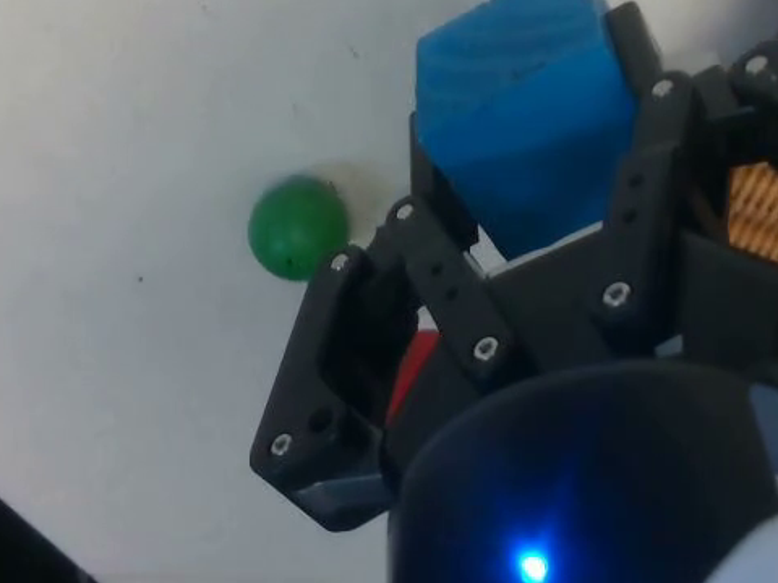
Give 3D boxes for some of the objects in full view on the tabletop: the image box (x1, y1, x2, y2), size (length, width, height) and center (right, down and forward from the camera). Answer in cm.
1. green ball: [248, 177, 348, 280], [3.8, 3.2, 4.2], [-3.8, -3.3, 41.8] cm

